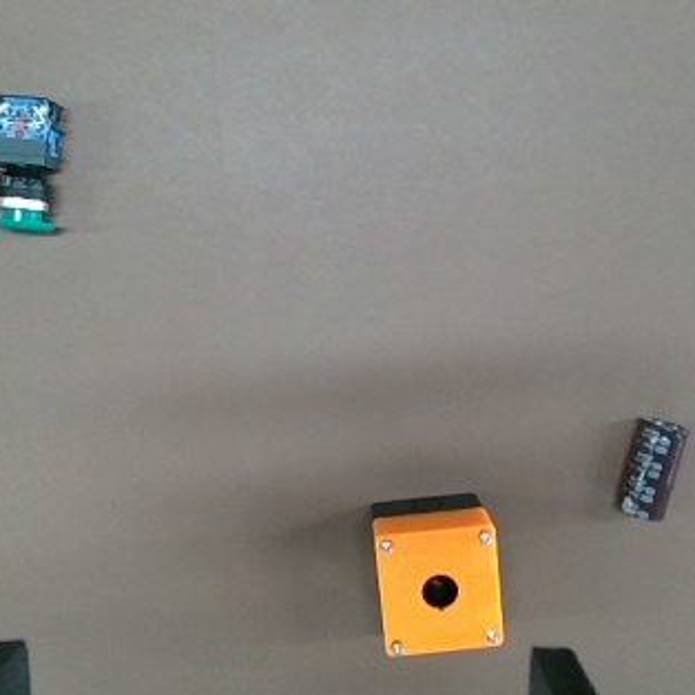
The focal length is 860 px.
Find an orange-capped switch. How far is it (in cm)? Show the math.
Pixel: (434, 543)
Endpoints: (431, 499), (446, 651)
Span in pixels = √((446 - 431)² + (651 - 499)²) = 153 px
Real span ≈ 9.3 cm
Depth = focal length × real span / span in pixels = 860 × 9.3 / 153 = 52.3 cm
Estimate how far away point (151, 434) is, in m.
0.560
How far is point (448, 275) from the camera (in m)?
0.545
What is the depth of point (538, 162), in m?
0.535
